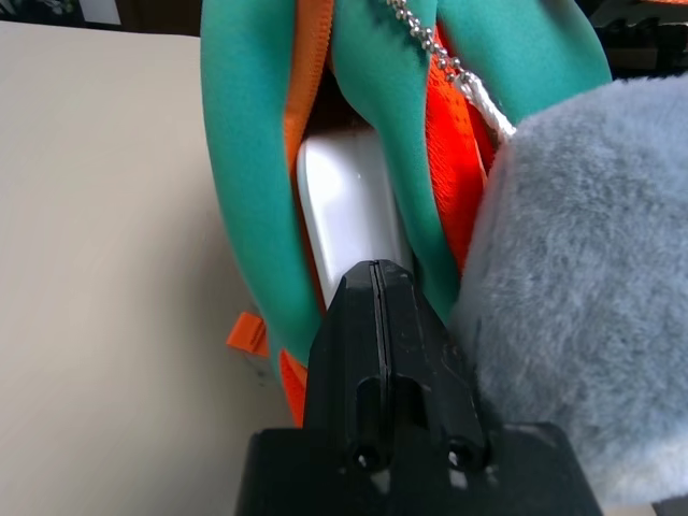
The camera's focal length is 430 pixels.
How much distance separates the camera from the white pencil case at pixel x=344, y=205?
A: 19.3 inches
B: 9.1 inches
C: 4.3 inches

C: 4.3 inches

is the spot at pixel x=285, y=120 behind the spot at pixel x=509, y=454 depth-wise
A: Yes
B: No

A: Yes

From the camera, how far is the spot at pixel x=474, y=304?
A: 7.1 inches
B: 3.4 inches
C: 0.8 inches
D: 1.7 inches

B: 3.4 inches

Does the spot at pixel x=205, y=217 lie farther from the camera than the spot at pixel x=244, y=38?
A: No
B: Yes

B: Yes

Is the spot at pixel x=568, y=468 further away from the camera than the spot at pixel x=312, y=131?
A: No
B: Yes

A: No

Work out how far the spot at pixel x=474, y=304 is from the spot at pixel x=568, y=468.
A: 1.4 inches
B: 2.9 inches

A: 1.4 inches

